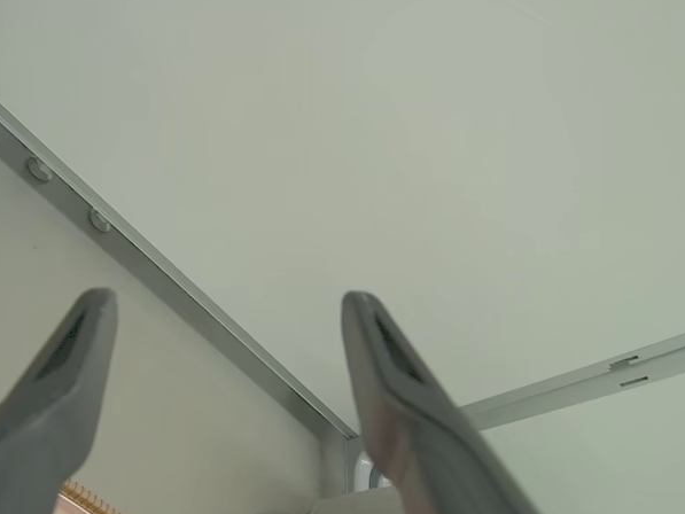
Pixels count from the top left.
which is nearer, point 387,177 or point 607,24
(a) point 387,177
(b) point 607,24
(b)

closer one? point 218,146 / point 227,264
(a) point 227,264
(b) point 218,146
(b)

What is the distance between point 218,146 and point 40,48, measured point to point?
(a) 21.1 cm
(b) 46.0 cm
(a)

Report the depth value at point 40,48.
(a) 35.5 cm
(b) 78.4 cm
(c) 23.9 cm
(d) 52.8 cm
(d)

